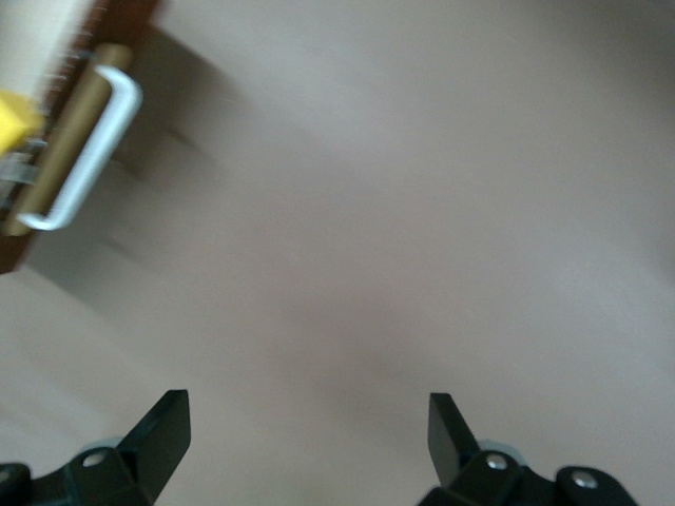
**Question:** Would a person facing the camera need to reach to their right to get the yellow block at (19,118)?
**Answer:** yes

**Question:** To bring the yellow block at (19,118) into the middle of the view after focusing on the white handle, should I tell the operator to pan right or left?
**Answer:** left

**Question:** Suppose the robot wants the white handle dead centre in its view. Should it rotate the camera left or right?
**Answer:** left

